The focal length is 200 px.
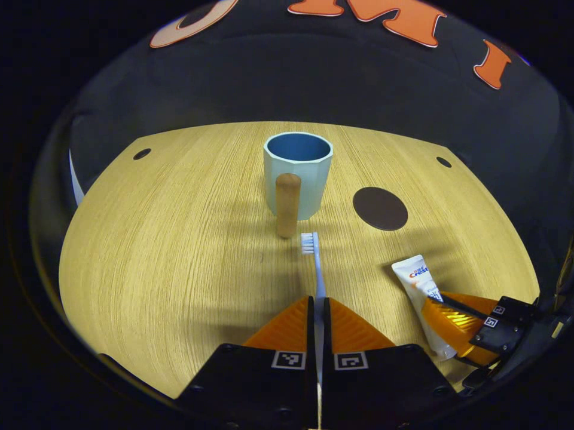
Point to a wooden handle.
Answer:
[287,205]

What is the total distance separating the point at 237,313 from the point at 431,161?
605mm

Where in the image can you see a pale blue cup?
(297, 172)

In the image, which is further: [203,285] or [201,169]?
[201,169]

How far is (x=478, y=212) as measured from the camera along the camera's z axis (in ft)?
0.966

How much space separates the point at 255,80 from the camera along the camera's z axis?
1.154 feet

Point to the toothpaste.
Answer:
(417, 283)

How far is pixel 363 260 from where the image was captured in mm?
230

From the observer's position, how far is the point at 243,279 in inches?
8.41

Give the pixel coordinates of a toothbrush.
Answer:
(320,285)

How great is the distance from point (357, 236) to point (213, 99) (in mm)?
501

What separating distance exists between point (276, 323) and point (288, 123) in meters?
0.506

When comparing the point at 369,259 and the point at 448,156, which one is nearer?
the point at 369,259

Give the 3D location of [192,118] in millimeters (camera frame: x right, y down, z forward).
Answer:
(-281, -307, 433)

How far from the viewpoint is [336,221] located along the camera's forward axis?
27.3cm

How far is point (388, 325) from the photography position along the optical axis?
0.549 feet

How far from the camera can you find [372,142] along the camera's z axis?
0.439 meters

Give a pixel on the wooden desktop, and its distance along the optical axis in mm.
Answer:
(175,250), 235 mm

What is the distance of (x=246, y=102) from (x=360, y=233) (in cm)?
44.7

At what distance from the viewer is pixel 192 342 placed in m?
0.154

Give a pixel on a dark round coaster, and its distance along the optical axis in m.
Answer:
[379,208], 0.290 m

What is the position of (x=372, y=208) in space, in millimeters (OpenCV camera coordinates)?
(138, -14, 290)
